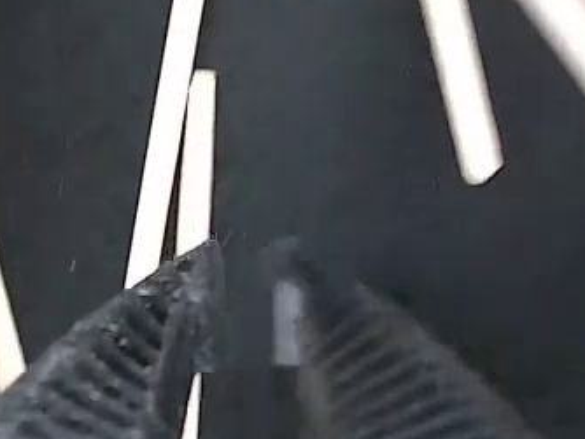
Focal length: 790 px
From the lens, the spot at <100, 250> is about 15.8 centimetres away.
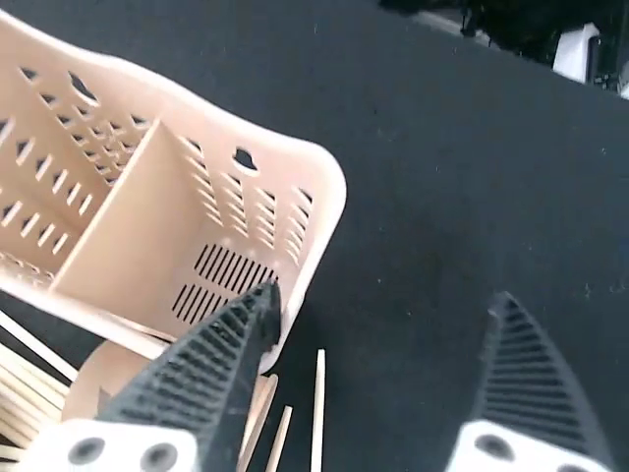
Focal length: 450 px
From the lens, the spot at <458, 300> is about 28.4 centimetres away.
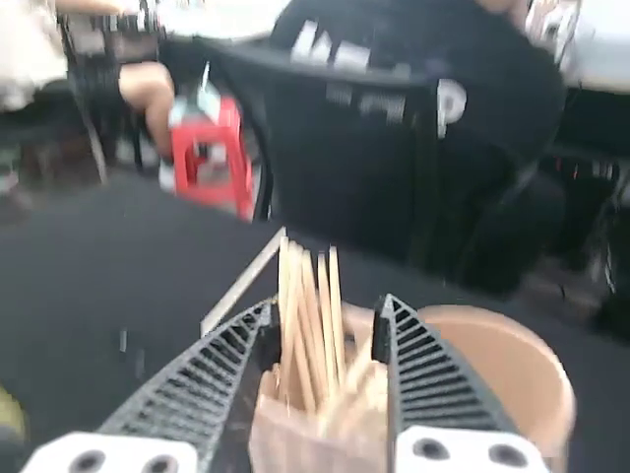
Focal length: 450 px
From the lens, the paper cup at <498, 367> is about 21.4 centimetres away.
